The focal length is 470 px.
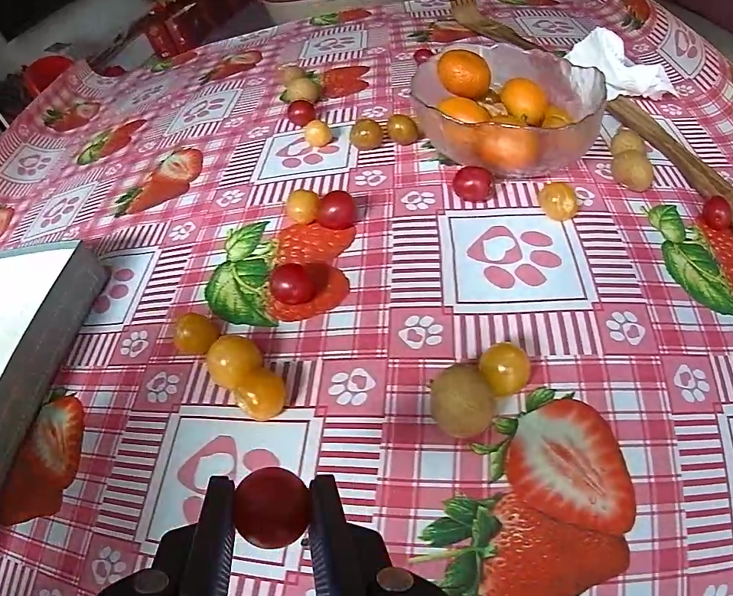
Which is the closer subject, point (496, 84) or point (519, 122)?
point (519, 122)

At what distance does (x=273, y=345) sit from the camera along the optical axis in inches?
8.80

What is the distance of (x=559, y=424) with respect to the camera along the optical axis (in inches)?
6.79

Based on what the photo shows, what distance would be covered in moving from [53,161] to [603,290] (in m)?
0.60

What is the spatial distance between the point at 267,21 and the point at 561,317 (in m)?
3.31

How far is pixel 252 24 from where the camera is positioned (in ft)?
9.26

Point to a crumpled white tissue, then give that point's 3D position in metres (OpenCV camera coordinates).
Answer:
[615, 60], at (0.202, -0.189, 0.297)

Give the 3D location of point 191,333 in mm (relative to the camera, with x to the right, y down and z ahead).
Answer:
(-84, 16, 217)

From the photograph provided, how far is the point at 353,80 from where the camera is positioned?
1.334 ft

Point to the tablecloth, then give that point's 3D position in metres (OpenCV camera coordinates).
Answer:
[510, 263], at (0.073, -0.019, 0.231)

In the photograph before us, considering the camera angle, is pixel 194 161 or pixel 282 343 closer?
pixel 282 343

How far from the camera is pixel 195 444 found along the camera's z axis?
0.19 metres

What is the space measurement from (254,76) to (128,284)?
1.009 ft

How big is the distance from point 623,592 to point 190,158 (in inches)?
16.06

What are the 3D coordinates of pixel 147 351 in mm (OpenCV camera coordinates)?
(-119, 27, 236)

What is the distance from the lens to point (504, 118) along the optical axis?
0.27m

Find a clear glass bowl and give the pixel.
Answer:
(581, 107)

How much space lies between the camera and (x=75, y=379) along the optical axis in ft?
0.76

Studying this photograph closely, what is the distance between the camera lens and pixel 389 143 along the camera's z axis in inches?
12.68
